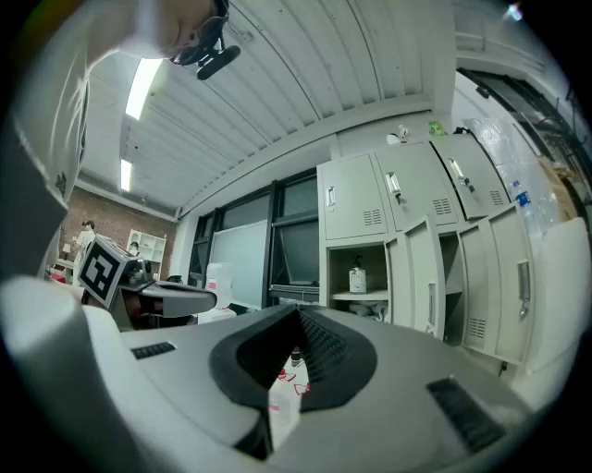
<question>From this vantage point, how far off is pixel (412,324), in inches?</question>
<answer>10.7in</answer>
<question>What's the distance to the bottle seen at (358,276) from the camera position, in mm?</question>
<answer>546mm</answer>
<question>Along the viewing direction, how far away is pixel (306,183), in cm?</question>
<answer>181.1cm</answer>
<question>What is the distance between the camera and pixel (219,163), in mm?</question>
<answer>1863mm</answer>
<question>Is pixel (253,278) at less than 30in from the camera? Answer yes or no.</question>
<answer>no</answer>
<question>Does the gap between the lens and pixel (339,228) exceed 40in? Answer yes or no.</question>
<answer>no</answer>
